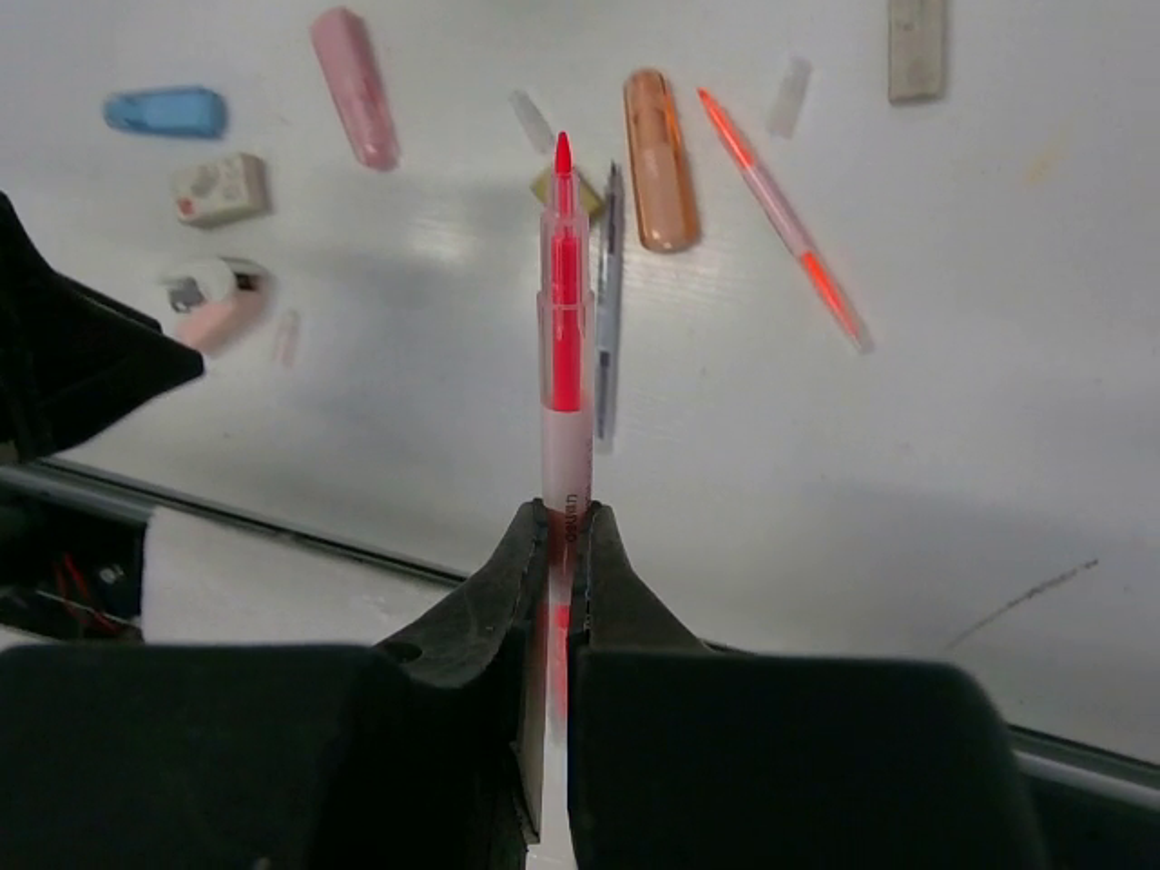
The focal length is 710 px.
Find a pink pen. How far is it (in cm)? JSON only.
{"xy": [339, 37], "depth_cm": 38.0}
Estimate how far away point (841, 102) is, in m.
0.321
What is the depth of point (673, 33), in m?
0.339
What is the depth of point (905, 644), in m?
0.342
